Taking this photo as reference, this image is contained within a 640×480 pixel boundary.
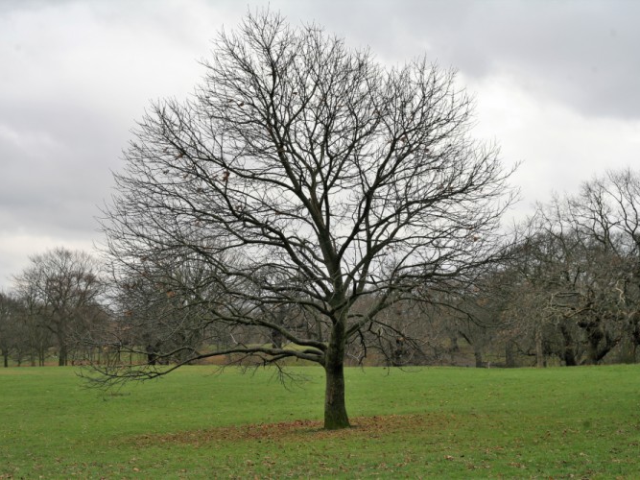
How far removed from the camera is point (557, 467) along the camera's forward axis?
1130cm

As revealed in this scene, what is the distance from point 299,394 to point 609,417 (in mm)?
17026

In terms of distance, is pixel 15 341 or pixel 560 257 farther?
pixel 15 341

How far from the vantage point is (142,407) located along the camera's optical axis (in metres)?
28.6

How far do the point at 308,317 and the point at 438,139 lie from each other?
6.50 m

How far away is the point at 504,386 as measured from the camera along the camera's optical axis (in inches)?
1149

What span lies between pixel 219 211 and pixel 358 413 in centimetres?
1177

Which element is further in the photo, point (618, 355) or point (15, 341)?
point (15, 341)

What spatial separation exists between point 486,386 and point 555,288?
1093 centimetres

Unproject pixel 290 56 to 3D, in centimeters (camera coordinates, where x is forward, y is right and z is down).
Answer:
(1620, -79, -486)

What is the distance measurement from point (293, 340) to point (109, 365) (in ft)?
15.8

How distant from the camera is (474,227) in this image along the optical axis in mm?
14832

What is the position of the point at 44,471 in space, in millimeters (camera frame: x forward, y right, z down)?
(13510, -6050, 5090)

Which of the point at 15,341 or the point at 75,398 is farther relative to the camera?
the point at 15,341

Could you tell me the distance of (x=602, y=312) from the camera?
103ft

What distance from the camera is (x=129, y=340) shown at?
1615cm

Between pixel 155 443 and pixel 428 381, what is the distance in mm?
19491

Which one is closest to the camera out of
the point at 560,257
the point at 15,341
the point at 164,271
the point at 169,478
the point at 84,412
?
the point at 169,478

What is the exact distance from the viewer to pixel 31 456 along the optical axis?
1615 cm

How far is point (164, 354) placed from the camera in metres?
15.6

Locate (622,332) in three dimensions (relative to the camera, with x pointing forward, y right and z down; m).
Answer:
(33.87, 16.83, 5.16)

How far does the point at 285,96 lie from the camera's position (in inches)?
637

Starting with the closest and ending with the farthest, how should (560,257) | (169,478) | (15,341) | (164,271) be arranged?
(169,478)
(164,271)
(560,257)
(15,341)
